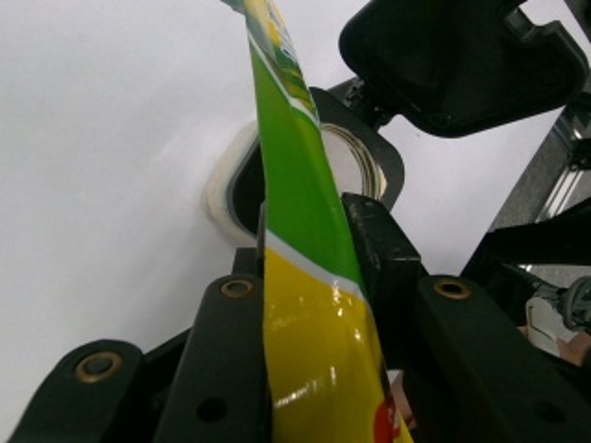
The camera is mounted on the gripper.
### Give me the depth of the spot at column 48, row 43. (Unit: centimetres)
20.8

### How far from the camera would you say the spot at column 508, row 340 is, in centimetres?
6.5

### If you measured from the camera, would the spot at column 383, row 72 or the spot at column 115, row 227 be closer?
spot at column 383, row 72

